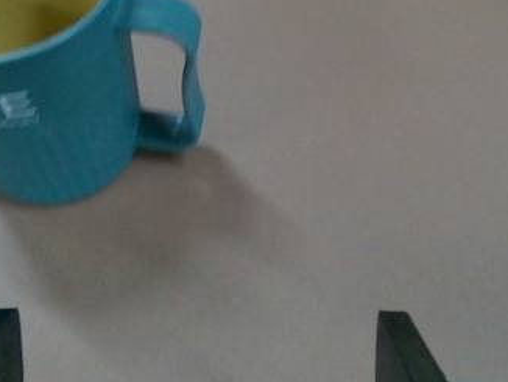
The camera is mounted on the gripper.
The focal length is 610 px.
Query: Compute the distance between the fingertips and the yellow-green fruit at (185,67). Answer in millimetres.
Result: This image doesn't seem to have a yellow-green fruit in it.
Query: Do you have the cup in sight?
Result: yes
